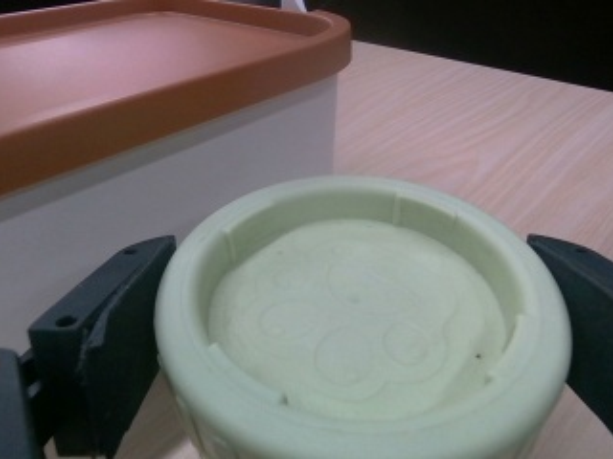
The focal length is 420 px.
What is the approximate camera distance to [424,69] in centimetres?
43.4

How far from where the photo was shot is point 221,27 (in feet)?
0.654

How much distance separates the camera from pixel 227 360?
65mm

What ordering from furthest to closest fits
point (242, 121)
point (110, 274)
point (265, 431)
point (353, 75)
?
point (353, 75) → point (242, 121) → point (110, 274) → point (265, 431)

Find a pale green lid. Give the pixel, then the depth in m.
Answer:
[361,320], 0.081 m

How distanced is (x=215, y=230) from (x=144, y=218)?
4.5cm

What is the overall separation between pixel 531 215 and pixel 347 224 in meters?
0.166

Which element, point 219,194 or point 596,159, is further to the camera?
point 596,159

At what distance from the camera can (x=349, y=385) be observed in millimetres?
71

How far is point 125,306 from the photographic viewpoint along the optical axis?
7.2cm

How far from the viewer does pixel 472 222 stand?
8.9 centimetres

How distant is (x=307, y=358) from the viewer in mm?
76

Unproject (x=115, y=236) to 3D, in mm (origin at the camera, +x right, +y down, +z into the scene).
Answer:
(-55, 2, 120)

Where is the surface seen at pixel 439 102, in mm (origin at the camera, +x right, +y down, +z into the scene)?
(115, -110, 357)

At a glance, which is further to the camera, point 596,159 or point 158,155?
point 596,159

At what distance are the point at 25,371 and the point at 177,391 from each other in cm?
2.3

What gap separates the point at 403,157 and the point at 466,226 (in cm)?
20.1

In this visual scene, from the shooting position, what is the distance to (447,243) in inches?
3.71
